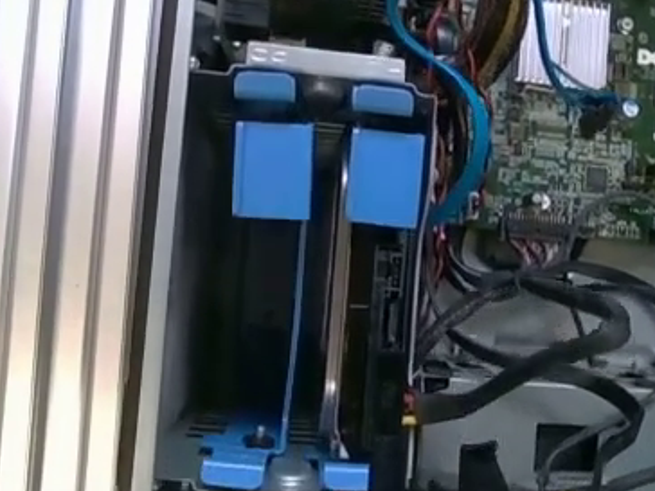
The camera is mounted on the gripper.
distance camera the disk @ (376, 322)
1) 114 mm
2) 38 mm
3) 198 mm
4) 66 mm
3) 198 mm
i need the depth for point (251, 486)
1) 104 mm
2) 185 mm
2) 185 mm
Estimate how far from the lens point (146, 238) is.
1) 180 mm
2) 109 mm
1) 180 mm
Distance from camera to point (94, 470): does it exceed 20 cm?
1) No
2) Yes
2) Yes
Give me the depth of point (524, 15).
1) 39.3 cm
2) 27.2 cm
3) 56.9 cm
2) 27.2 cm
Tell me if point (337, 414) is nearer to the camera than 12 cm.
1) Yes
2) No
2) No
